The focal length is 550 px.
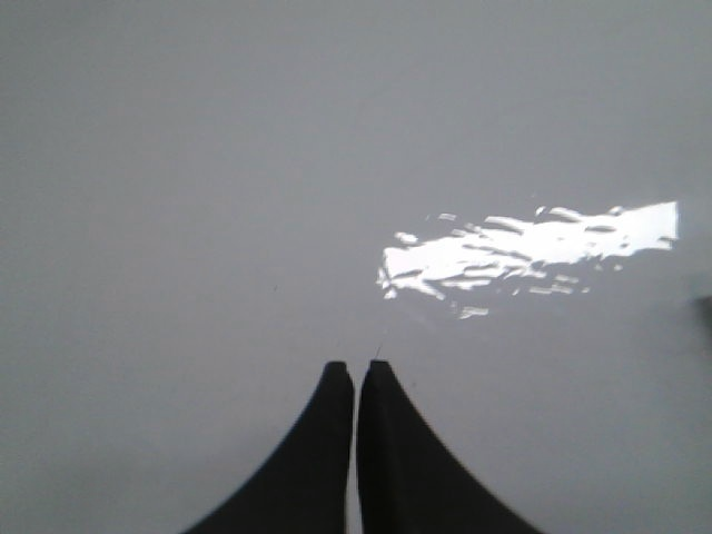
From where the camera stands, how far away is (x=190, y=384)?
0.24 meters

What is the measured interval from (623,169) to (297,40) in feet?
0.65

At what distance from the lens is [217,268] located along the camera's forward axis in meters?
0.27

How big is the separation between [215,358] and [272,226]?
0.07m

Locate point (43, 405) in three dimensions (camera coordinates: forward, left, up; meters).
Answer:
(0.245, 0.138, -0.071)

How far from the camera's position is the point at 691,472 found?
0.21 metres

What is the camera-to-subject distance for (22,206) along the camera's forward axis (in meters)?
0.29

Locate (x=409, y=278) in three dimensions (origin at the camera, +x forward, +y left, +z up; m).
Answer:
(0.258, -0.025, -0.016)

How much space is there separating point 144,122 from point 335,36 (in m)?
0.12

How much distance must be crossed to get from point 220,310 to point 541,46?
0.23 m

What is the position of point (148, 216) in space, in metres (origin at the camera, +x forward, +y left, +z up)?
(0.283, 0.107, 0.015)

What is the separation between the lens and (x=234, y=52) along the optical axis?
33.0 centimetres

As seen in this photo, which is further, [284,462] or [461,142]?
[461,142]

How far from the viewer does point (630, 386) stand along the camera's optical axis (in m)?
0.23

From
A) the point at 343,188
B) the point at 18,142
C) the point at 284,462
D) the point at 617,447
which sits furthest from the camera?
the point at 18,142

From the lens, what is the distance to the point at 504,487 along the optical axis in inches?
8.50

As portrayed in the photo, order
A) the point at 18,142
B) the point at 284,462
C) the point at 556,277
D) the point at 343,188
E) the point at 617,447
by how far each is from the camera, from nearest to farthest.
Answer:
the point at 284,462 < the point at 617,447 < the point at 556,277 < the point at 343,188 < the point at 18,142

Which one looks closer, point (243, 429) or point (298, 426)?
point (298, 426)

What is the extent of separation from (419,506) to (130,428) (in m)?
0.21

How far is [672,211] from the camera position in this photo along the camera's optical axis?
0.863 ft

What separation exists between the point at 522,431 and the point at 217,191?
18.5cm

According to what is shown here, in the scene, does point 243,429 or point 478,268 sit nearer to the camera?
point 243,429

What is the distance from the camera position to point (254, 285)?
0.26 m
